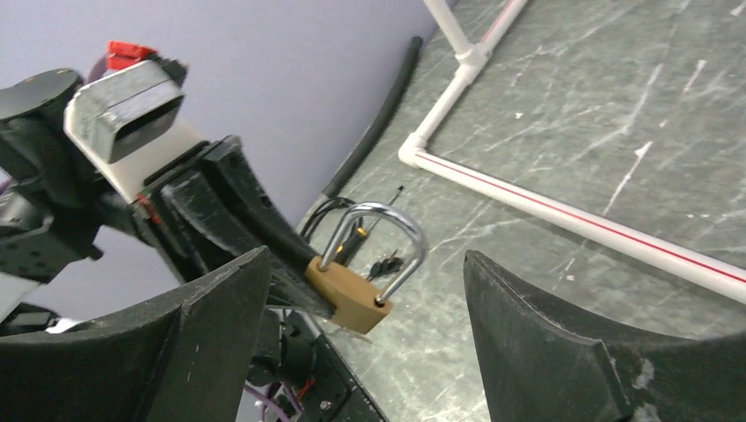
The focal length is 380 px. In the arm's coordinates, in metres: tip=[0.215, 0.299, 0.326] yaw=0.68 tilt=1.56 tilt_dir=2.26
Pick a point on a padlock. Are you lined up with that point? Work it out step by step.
Padlock: pixel (363, 305)
Where the gripper would land, going straight down: (593, 403)
Error right in the picture ≈ -0.061 m
Error up in the picture ≈ 0.022 m
Picture right, in the arm's axes = (cos(yaw), sin(yaw)) = (cos(0.68), sin(0.68)) = (0.778, 0.629)
Picture up, in the arm's axes = (-sin(yaw), cos(yaw)) = (-0.629, 0.778)
Move = error right × picture right + error up × picture up = -0.061 × (0.778, 0.629) + 0.022 × (-0.629, 0.778) = (-0.061, -0.021) m
New position = tip + move = (0.215, 0.299) + (-0.061, -0.021) = (0.154, 0.278) m
Length of the move = √((-0.061)² + (-0.021)²) = 0.065 m
Lined up (within 0.02 m)? 0.065 ≥ 0.02, so no
